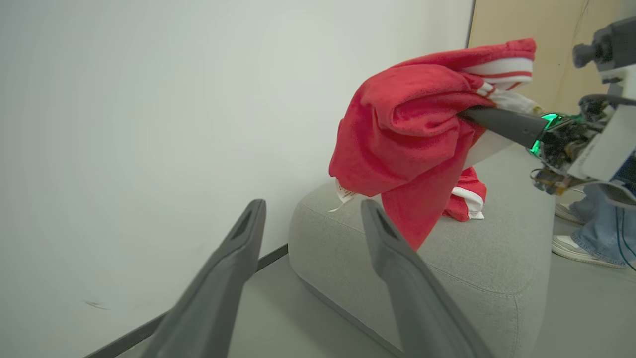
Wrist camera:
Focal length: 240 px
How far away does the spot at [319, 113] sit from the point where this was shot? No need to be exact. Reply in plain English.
The spot at [319, 113] sits about 89 cm away.

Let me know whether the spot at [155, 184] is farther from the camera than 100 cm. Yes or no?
No.

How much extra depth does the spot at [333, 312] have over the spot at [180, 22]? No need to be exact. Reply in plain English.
Approximately 19 cm.

